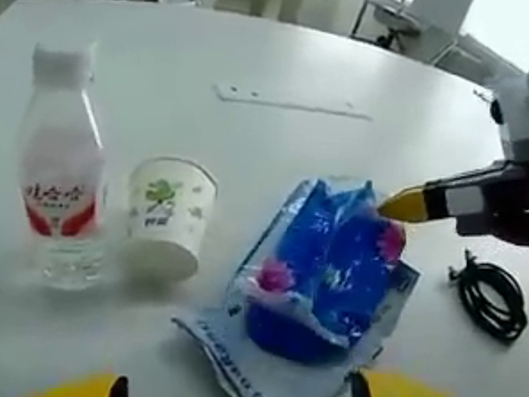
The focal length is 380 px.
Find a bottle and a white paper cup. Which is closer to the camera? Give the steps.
Bottle: pixel (61, 150), depth ≈ 17.5 cm
White paper cup: pixel (171, 191), depth ≈ 27.1 cm
Comparison: 17.5 < 27.1
Closer to the camera: bottle
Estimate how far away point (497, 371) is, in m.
0.288
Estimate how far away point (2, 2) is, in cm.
286.6
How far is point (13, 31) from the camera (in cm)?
58.6
